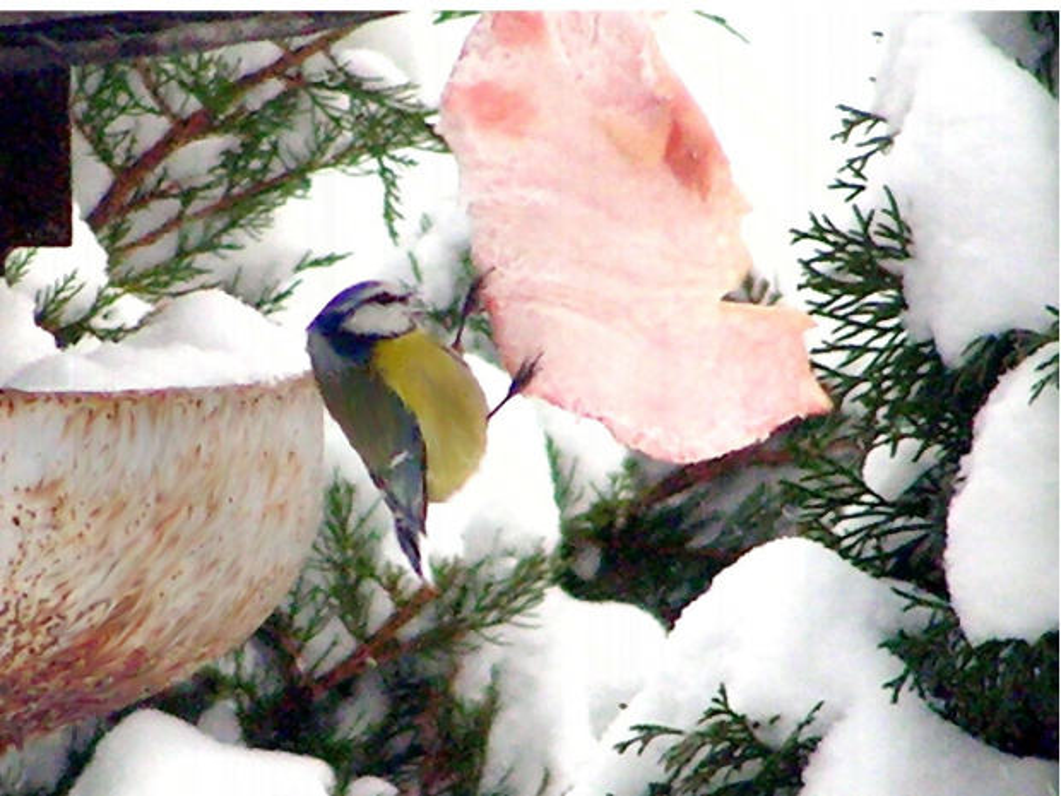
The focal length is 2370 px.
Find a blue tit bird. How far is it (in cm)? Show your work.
Pixel: (399, 401)
Endpoints: (355, 285), (420, 572)
Size in pixels = sqrt((420 - 355)^2 + (572 - 285)^2) = 294 px
True size: about 10.6 cm
Depth = focal length * true size / size in pixels = 2370 * 10.6 / 294 = 85.4 cm
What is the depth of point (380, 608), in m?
1.071
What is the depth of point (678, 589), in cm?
102.9
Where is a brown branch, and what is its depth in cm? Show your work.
Pixel: (197, 130)
Endpoints: (88, 219), (348, 28)
Size in pixels = sqrt((348 - 88)^2 + (219 - 28)^2) = 323 px
True size: about 13.9 cm
Depth = focal length * true size / size in pixels = 2370 * 13.9 / 323 = 102.0 cm
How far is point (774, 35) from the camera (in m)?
0.873
